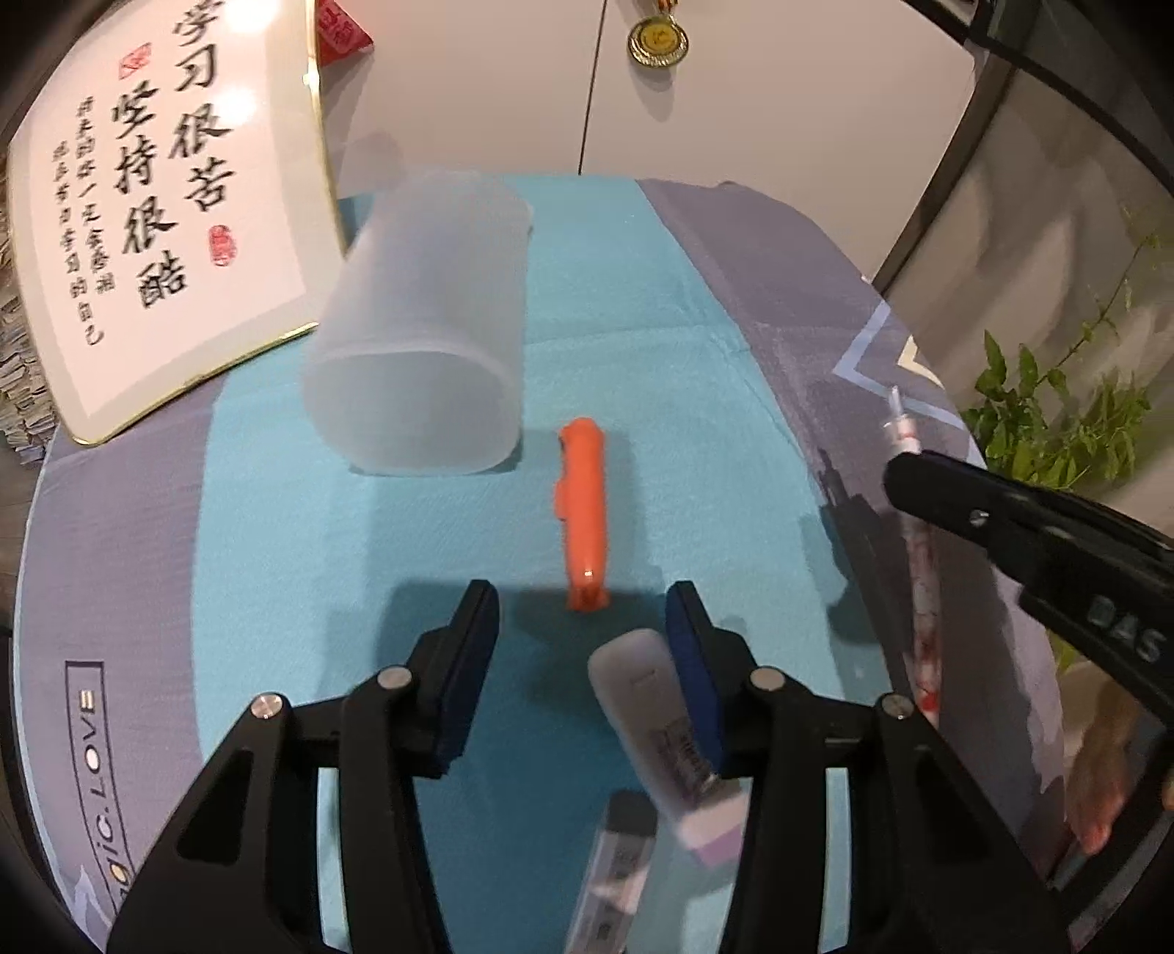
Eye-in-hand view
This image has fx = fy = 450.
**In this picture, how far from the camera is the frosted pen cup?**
0.104 meters

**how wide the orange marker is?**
0.016 meters

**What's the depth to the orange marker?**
0.143 meters

